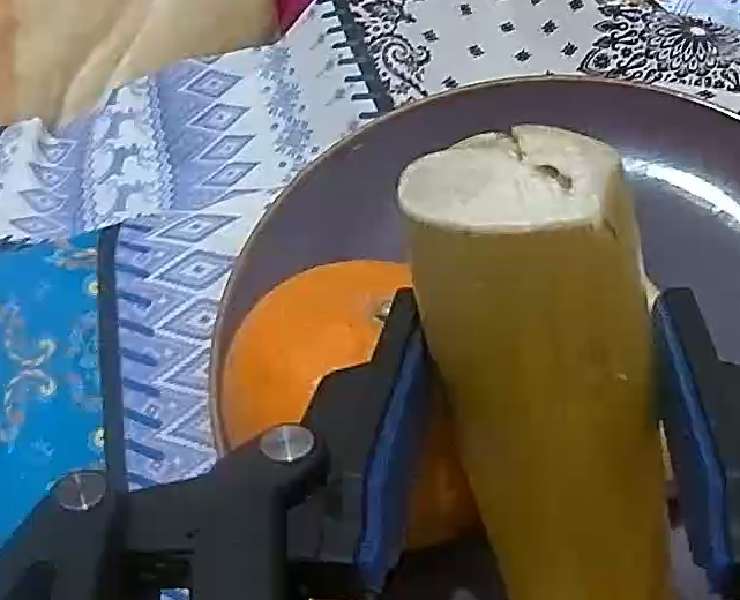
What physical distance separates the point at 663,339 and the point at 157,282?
0.549 ft

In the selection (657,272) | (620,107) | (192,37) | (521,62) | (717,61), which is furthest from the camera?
(192,37)

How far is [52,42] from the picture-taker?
0.360 m

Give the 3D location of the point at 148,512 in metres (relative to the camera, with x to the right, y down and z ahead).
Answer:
(-0.027, 0.026, 0.080)

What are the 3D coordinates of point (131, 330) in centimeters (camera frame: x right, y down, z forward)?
(-7.6, 1.3, 21.6)

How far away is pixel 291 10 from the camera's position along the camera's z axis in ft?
1.093

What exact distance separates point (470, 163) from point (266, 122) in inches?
9.56

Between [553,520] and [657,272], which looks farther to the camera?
[657,272]

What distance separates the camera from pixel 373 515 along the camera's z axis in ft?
0.260

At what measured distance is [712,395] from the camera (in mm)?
85

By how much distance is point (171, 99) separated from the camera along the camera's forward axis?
1.095ft

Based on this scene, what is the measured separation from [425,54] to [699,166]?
14.3 centimetres

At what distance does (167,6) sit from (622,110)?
24.7 cm

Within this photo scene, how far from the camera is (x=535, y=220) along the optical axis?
86 millimetres

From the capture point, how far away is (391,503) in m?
0.084

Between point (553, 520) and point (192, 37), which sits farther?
point (192, 37)

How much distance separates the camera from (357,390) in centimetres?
9.8
